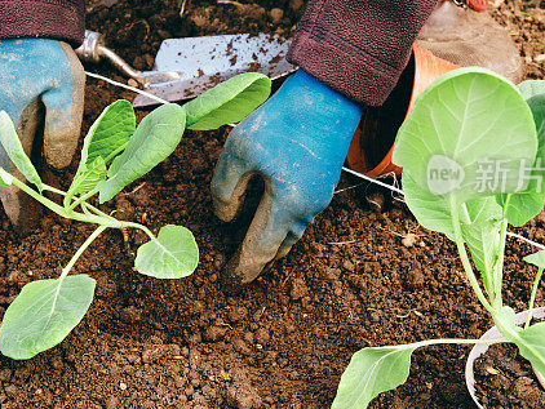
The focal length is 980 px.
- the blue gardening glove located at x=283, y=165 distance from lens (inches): 26.5
